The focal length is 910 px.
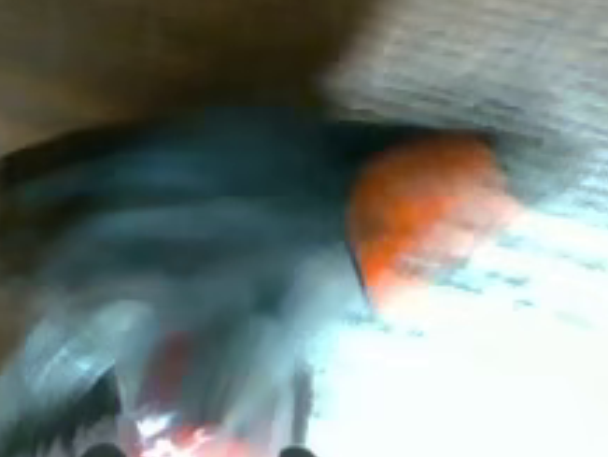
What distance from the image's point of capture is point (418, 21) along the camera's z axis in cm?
12.9

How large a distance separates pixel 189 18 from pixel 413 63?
0.033 m

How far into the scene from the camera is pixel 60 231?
137 mm

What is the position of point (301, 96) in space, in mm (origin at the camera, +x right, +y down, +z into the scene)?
(-1, -19, 133)

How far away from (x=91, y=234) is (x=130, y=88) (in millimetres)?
23

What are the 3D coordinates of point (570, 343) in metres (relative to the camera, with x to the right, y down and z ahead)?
(0.043, 0.019, 0.158)

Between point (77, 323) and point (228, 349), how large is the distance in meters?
0.025

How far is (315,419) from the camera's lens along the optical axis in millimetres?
161

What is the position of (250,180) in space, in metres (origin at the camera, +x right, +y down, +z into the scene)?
(-0.008, -0.007, 0.132)

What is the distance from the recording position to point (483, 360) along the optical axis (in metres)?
0.158

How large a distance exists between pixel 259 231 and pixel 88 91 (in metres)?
0.032

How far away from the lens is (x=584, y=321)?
0.512ft

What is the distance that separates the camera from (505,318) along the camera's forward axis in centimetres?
15.4

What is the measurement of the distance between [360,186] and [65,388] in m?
0.055

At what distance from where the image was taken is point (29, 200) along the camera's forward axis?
0.136 m

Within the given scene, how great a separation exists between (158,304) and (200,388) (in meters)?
0.014

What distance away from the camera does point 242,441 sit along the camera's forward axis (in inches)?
5.33

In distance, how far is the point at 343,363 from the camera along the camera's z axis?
15.6 cm
